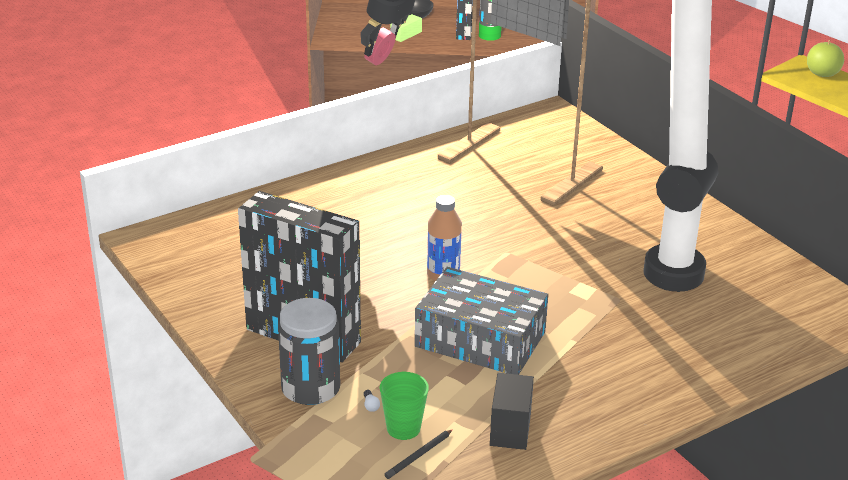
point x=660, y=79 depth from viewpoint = 8.1 ft
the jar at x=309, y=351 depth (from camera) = 6.2 ft
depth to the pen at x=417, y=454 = 6.1 ft
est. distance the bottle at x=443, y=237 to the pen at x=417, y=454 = 1.4 ft
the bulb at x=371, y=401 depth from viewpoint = 6.3 ft
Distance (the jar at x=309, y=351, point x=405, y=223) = 1.7 ft
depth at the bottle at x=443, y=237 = 7.1 ft
